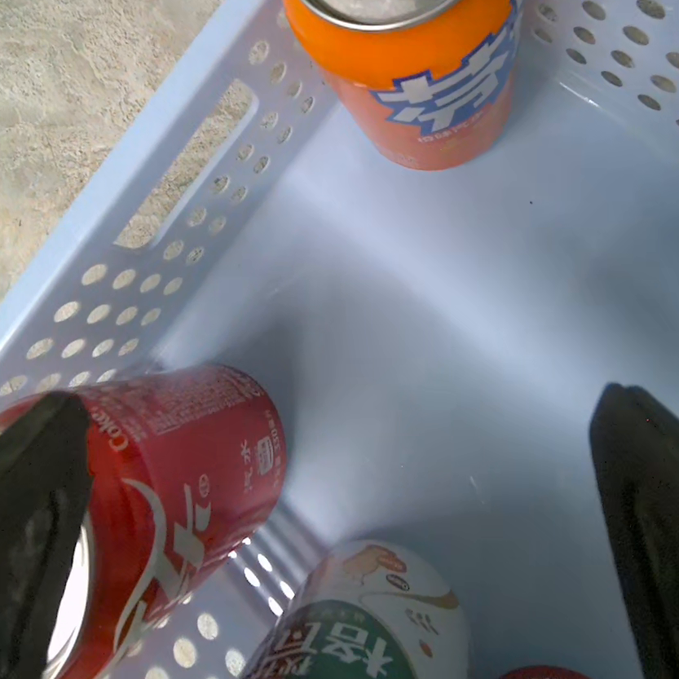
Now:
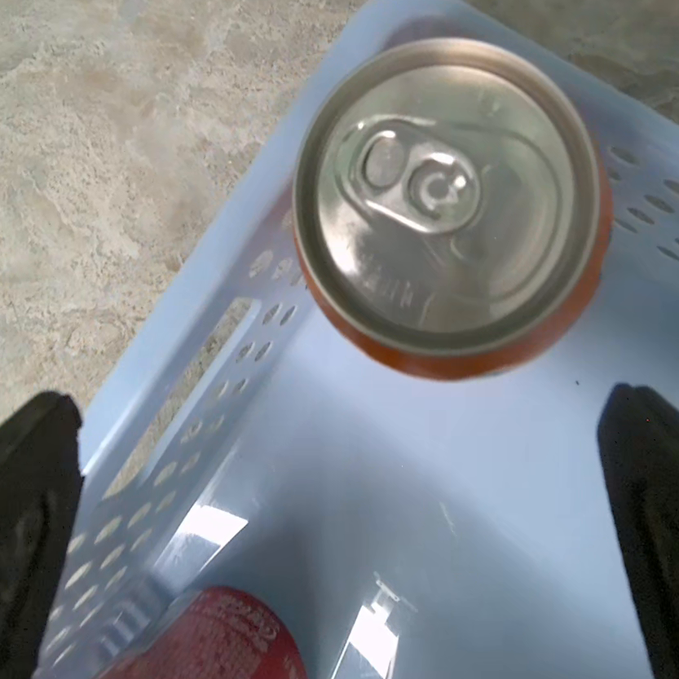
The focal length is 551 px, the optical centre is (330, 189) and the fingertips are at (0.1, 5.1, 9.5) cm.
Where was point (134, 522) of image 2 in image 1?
[145, 289]
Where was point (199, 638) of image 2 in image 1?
[193, 383]
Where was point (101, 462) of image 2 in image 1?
[106, 216]
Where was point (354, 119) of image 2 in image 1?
out of view
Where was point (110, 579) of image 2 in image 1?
[123, 345]
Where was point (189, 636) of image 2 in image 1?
[187, 383]
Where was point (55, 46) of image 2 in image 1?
out of view
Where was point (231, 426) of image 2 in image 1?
[232, 237]
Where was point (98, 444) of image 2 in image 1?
[102, 203]
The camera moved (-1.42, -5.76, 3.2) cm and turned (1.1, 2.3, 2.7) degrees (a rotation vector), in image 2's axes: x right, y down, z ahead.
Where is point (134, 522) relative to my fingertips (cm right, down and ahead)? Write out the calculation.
Match in image 1: (145, 289)
Lens distortion: small
Corrected for the turn = (145, 289) rotated by (-1.1, -2.3, -2.7) degrees = (125, 311)
Parallax in y = 311 - 522 = -211 px
Pixels from centre = 311 - 189 = 122 px
Depth = (focal length * move down - pixels from centre * move ahead) / parallax = (551 * (-5.76) - 122 * 3.2) / (-211) = (-3173.76 - 390.4) / (-211) = -3564.16 / (-211) = 16.9 cm
Right of the camera ~ -6.0 cm
Down from the camera ~ 9.6 cm
Offset = (right, down, depth) - fingertips = (-6.0, 9.6, 16.9) - (0.1, 5.1, 9.5) = (-6.1, 4.5, 7.4) cm
Between the fingers? no
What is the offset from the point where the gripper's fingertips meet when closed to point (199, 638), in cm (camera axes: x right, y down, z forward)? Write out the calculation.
Match in image 1: (193, 383)
Lens distortion: small
Corrected for the turn = (193, 383) rotated by (-1.1, -2.3, -2.7) degrees = (178, 404)
Parallax in y = 404 - 638 = -234 px
Pixels from centre = 404 - 189 = 215 px
Depth = (focal length * move down - pixels from centre * move ahead) / parallax = (551 * (-5.76) - 215 * 3.2) / (-234) = (-3173.76 - 688) / (-234) = -3861.76 / (-234) = 16.5 cm
Right of the camera ~ -4.0 cm
Down from the camera ~ 12.6 cm
Offset = (right, down, depth) - fingertips = (-4.0, 12.6, 16.5) - (0.1, 5.1, 9.5) = (-4.1, 7.5, 7.0) cm
Between the fingers? no
